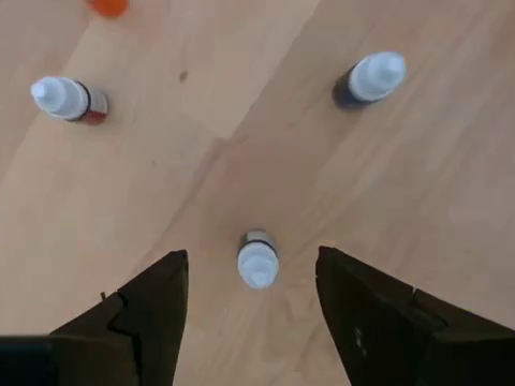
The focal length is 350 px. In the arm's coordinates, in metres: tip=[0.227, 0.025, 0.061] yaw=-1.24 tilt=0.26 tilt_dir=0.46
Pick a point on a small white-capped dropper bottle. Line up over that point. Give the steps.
Small white-capped dropper bottle: pixel (259, 263)
Spot straight below the gripper: (242, 217)
Offset right in the image: about 0.006 m
Offset up in the image: about -0.014 m
Image right, in the arm's axes = (cos(yaw), sin(yaw)) = (cos(-1.24), sin(-1.24)) = (0.325, -0.946)
Image up, in the arm's axes = (-sin(yaw), cos(yaw)) = (0.946, 0.325)
Move = offset right * image right + offset up * image up = 0.006 * (0.325, -0.946) + (-0.014) * (0.946, 0.325) = (-0.011, -0.010) m
Target = tip + move = (0.227, 0.025) + (-0.011, -0.010) = (0.216, 0.015) m
Length of the move = sqrt((-0.011)^2 + (-0.010)^2) = 0.015 m
Lined up to begin with (within 0.02 m)? 0.015 < 0.02, so yes
